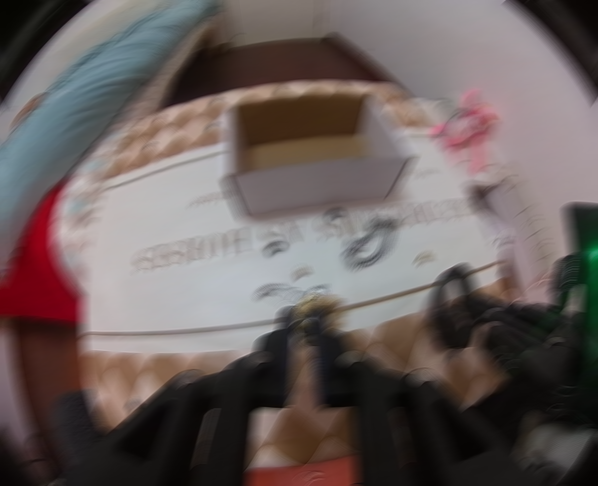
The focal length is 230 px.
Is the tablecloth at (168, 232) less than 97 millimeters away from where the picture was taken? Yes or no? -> No
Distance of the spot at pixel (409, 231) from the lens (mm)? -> 242 millimeters
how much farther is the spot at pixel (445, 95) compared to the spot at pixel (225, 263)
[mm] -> 440 millimeters
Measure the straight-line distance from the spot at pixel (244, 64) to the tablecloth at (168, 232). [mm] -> 1682 millimeters
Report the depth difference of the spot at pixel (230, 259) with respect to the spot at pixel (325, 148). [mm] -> -53 millimeters
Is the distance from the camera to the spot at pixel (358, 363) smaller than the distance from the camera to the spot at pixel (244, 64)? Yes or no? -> Yes
